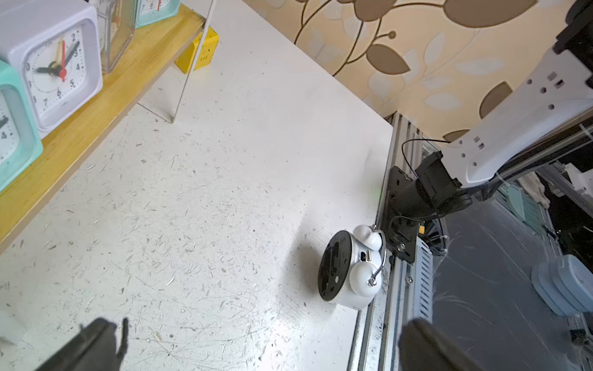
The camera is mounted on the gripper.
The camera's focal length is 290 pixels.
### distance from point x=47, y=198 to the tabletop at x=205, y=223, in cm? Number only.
21.7

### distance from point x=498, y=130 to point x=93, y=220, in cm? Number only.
48.6

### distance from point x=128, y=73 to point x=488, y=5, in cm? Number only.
70.1

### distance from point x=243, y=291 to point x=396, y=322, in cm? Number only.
24.1

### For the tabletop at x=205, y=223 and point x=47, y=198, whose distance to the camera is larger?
tabletop at x=205, y=223

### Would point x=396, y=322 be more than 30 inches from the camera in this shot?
No

